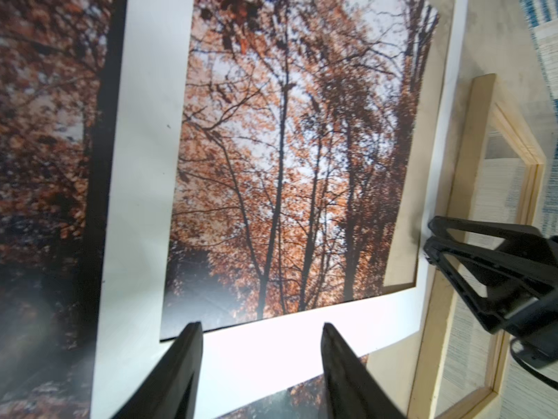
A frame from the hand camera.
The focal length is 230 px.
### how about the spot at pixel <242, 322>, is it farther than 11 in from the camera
no

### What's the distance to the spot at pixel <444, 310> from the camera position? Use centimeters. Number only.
27.6

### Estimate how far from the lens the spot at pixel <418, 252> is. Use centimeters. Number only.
25.5

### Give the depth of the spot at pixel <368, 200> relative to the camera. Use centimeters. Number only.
18.9

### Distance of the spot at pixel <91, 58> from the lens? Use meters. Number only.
0.080

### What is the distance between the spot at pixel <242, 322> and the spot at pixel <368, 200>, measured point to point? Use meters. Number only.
0.125

